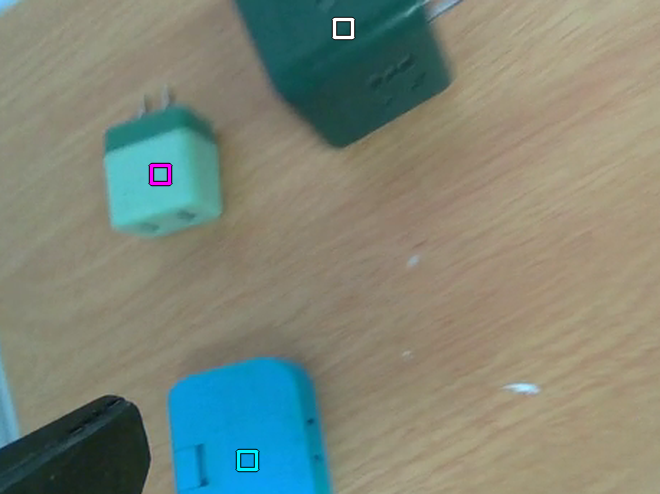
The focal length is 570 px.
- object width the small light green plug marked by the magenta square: 0.044 m
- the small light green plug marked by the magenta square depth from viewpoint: 0.224 m
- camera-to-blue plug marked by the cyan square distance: 0.194 m
